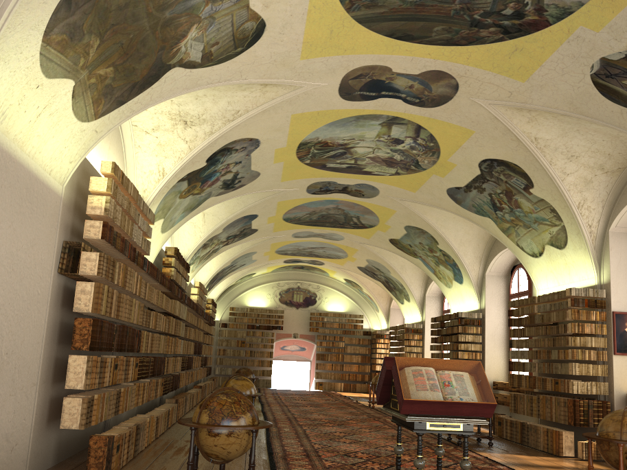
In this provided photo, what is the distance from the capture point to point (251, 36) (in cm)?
978

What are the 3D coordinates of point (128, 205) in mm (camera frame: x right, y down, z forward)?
(-3286, -523, 10918)

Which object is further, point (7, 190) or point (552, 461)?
point (552, 461)

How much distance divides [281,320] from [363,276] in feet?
20.9

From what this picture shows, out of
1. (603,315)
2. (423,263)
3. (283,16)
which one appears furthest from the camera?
(423,263)

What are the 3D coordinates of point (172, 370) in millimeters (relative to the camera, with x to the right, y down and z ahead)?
(-4219, 4040, 18145)

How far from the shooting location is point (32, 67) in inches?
270

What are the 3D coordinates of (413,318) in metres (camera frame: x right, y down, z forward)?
(5.17, 4.32, 31.41)

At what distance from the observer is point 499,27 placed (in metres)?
10.1

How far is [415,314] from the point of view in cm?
3088

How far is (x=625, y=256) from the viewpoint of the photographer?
47.0ft

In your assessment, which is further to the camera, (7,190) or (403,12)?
(403,12)

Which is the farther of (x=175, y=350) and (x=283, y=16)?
(x=175, y=350)

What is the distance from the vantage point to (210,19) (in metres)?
8.82

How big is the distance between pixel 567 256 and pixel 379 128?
5.91m

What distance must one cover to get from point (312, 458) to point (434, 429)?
13.6 ft

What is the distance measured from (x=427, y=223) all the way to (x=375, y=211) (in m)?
2.05

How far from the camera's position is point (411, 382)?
26.4ft

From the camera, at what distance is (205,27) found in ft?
29.3

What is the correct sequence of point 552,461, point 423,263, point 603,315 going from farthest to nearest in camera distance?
point 423,263
point 603,315
point 552,461

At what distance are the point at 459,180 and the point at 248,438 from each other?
11.0 metres

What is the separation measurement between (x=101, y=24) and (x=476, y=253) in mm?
17067

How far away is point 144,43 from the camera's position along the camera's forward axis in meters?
8.40
